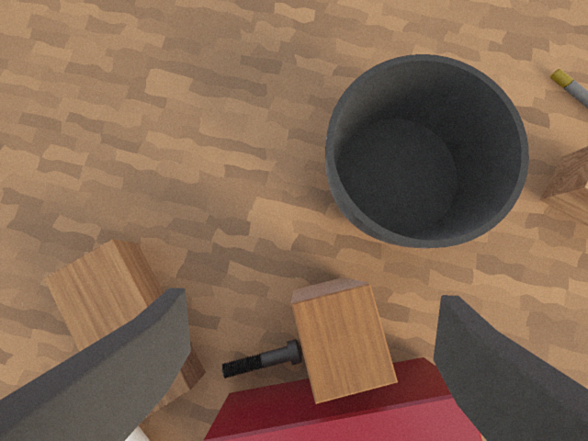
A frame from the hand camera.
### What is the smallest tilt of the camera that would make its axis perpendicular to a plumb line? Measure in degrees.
82

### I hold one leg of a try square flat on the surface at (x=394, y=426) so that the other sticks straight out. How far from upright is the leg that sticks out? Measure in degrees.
0

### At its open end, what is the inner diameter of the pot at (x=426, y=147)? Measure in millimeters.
103

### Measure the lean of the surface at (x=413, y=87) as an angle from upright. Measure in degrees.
7

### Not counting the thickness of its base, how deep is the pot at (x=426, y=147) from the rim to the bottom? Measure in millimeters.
59

